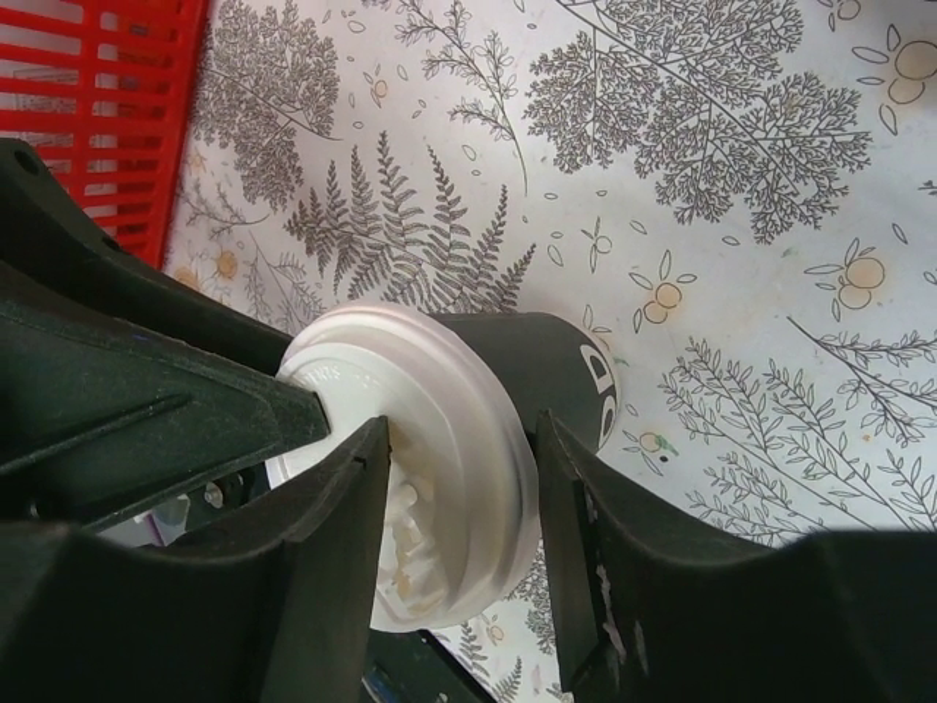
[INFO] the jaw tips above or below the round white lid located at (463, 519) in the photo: Above.
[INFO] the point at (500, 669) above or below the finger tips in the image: Below.
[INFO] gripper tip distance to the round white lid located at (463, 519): 0.022 meters.
